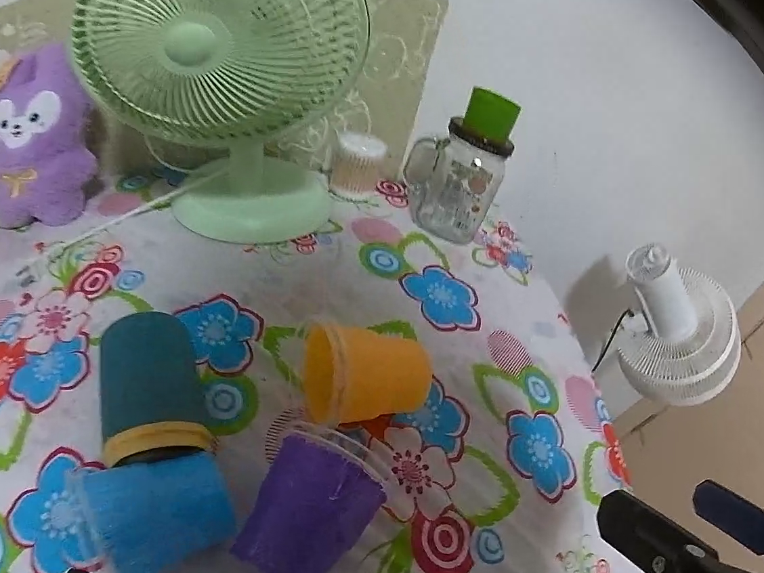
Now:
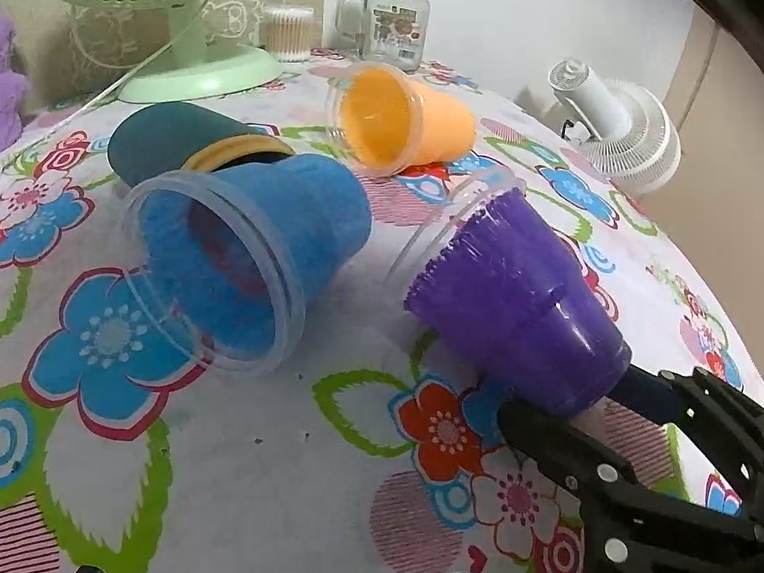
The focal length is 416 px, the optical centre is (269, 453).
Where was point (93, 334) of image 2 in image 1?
[51, 506]
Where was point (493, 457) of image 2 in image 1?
out of view
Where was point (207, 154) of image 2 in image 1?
[127, 438]
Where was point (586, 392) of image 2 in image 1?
moved
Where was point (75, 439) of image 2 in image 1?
out of view
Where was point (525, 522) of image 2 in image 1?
out of view
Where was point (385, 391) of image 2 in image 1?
out of view
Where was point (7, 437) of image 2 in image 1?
out of view
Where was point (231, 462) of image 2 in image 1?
out of view
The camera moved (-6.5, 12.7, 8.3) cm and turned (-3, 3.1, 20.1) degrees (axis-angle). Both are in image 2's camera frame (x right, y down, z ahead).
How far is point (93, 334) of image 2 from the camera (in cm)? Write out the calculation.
Match in image 1: (51, 506)
Lens distortion: too large to triangulate
Depth by eye: about 16.8 cm
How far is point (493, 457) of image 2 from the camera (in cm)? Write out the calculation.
Match in image 1: out of view, so can't triangulate
Depth by eye: about 14.3 cm
